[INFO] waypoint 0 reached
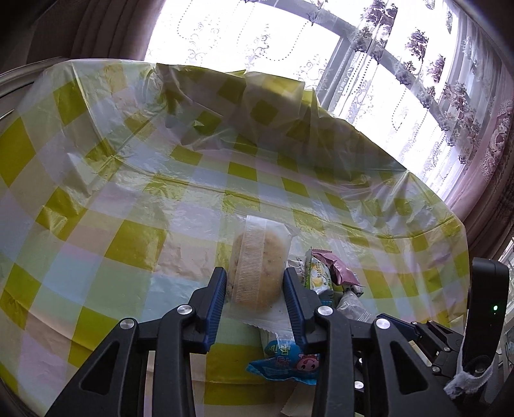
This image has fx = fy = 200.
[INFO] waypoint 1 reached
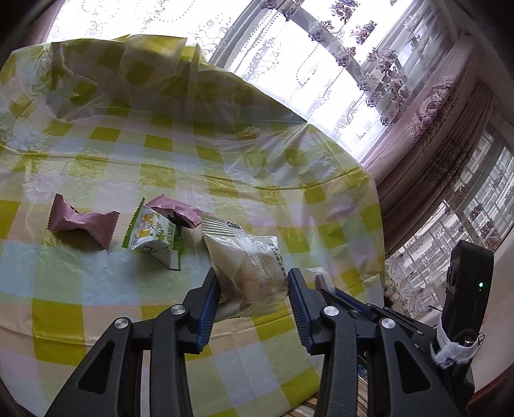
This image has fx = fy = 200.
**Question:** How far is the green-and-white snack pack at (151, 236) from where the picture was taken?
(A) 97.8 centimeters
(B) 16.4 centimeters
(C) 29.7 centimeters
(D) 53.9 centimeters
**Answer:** B

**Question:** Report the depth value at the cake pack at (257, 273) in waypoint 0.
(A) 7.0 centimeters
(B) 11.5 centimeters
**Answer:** B

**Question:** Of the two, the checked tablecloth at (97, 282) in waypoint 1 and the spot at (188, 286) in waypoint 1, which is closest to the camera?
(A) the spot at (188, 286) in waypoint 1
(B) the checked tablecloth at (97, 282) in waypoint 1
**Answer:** B

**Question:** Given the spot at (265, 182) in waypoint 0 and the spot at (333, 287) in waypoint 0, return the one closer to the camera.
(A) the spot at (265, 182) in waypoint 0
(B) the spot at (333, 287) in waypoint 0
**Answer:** B

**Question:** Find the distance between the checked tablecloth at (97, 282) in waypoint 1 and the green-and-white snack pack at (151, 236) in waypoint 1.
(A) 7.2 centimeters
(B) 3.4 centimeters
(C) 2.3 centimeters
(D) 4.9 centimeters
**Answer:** A

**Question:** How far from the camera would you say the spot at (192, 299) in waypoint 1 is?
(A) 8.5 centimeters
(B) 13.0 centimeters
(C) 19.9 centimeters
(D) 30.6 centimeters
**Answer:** A

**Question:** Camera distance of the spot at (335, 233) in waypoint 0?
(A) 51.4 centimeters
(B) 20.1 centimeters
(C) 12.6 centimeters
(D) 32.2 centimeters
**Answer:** D

